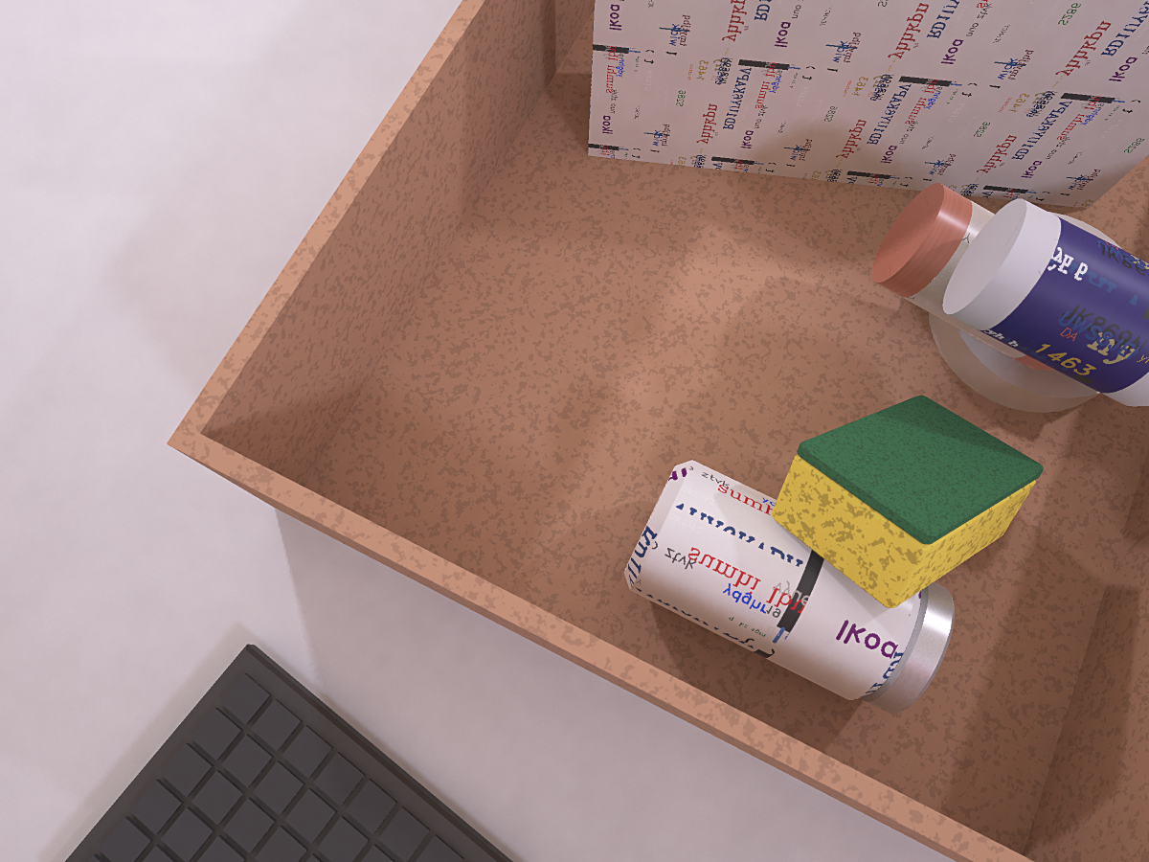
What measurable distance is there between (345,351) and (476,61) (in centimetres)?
14.9

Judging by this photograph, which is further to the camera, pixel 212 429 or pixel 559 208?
pixel 559 208

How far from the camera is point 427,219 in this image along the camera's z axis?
41.8 centimetres

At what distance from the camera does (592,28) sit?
20.00 inches

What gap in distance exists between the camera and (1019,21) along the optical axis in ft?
1.167

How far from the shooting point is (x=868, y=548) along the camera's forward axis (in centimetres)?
32.4

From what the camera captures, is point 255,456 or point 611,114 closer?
point 255,456

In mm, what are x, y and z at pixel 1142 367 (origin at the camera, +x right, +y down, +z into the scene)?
(223, -25, 326)

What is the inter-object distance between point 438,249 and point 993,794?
1.257 ft

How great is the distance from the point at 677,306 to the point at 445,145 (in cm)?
14.8

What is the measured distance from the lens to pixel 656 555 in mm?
356

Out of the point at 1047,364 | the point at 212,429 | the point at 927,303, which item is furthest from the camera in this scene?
the point at 927,303

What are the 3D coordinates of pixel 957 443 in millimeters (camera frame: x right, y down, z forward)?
(166, 6, 361)

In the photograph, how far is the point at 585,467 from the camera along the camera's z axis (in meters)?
0.429

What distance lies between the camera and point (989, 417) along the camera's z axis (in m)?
0.439

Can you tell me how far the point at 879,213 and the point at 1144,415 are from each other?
0.176 metres

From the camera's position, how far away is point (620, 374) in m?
0.444
